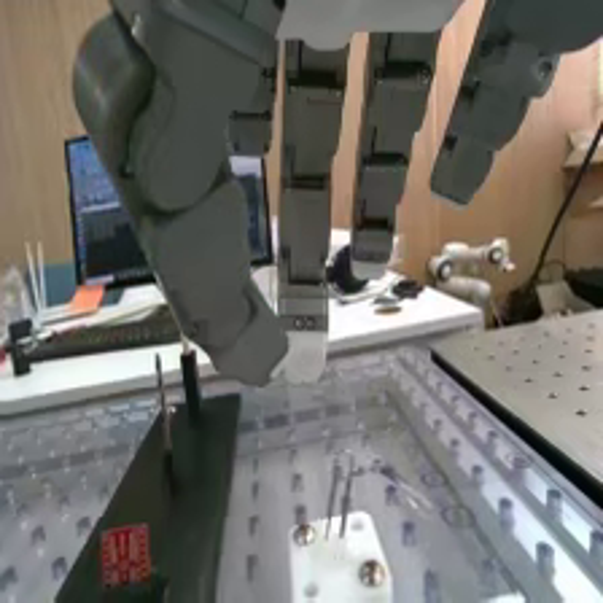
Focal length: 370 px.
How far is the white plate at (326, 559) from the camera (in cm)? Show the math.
Real size ≈ 3.9 cm
Edges: (292, 561), (384, 556)
Apparent size = √((384 - 292)² + (561 - 556)²) = 92 px
Depth = focal length × real size / apparent size = 370 × 3.9 / 92 = 15.7 cm
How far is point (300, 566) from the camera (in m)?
0.155
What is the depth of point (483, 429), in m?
0.237
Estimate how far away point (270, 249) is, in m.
0.968
